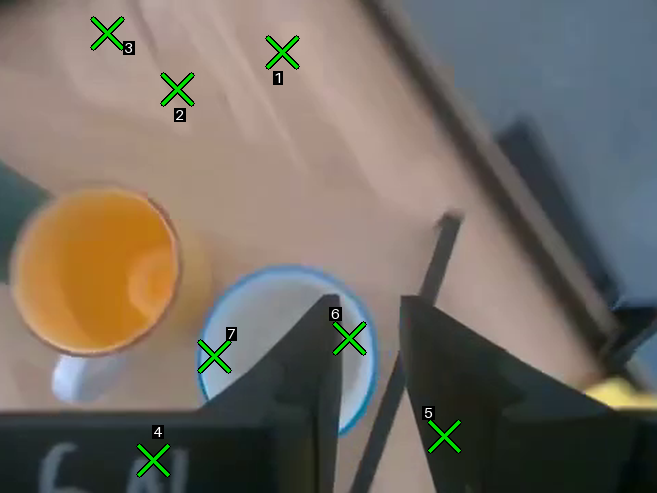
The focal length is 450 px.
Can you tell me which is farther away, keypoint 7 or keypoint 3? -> keypoint 3
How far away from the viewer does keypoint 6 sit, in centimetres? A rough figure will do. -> 21
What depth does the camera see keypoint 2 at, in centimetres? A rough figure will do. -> 49
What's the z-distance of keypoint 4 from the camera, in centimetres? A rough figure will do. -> 3
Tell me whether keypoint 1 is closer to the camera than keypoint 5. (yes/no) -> No.
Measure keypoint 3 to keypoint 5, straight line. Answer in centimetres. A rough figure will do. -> 58
